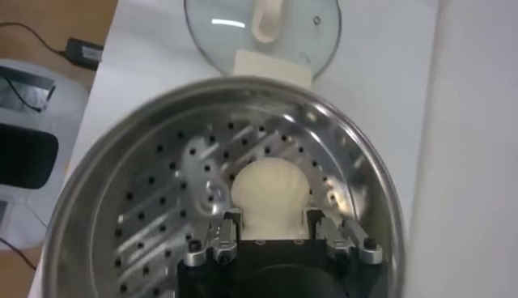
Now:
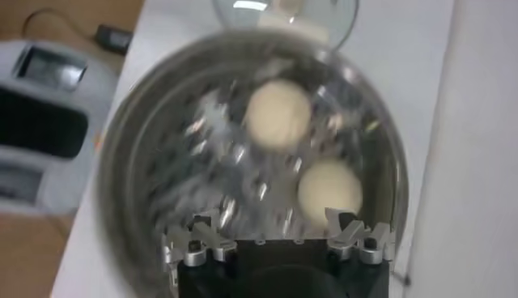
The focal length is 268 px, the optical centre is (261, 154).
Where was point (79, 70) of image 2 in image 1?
[47, 90]
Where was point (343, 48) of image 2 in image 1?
[328, 72]
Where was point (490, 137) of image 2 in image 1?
[482, 165]
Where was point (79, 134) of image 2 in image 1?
[48, 159]
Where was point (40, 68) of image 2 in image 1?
[4, 88]
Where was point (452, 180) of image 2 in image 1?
[444, 208]
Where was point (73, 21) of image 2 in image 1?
[39, 34]
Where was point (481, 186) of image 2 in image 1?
[474, 217]
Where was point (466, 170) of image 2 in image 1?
[458, 198]
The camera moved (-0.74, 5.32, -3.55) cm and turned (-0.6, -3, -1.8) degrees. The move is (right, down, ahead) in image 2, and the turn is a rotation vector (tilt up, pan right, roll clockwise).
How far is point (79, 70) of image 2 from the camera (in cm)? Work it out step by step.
Same point in image 1: (47, 90)
Lens distortion: small
Without the rotation = (47, 90) rotated by (0.6, 3, 1.8) degrees = (71, 83)
Parallax in y = 83 − 70 = 13 px
Pixels from centre = 83 − 154 = -71 px
Depth = (focal length × move down − pixels from centre × move ahead) / parallax = (268 × 5.32 − (-71) × (-3.55)) / 13 = (1425.76 − 252.05) / 13 = 1173.71 / 13 = 90.3 cm
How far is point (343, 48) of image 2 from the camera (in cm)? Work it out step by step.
Same point in image 1: (328, 72)
Lens distortion: small
Without the rotation = (328, 72) rotated by (0.6, 3, 1.8) degrees = (346, 70)
Parallax in y = 70 − 48 = 22 px
Pixels from centre = 70 − 154 = -84 px
Depth = (focal length × move down − pixels from centre × move ahead) / parallax = (268 × 5.32 − (-84) × (-3.55)) / 22 = (1425.76 − 298.2) / 22 = 1127.56 / 22 = 51.3 cm
